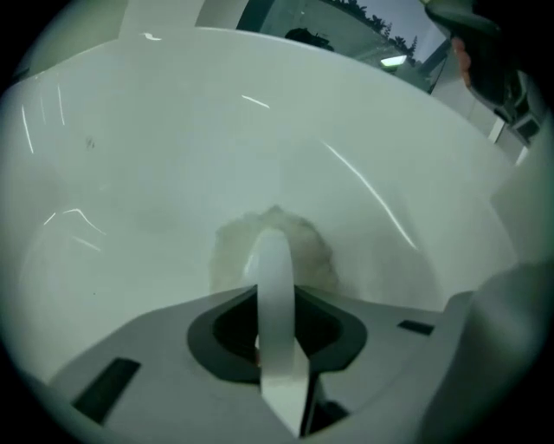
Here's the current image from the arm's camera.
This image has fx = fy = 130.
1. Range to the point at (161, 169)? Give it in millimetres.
229 millimeters
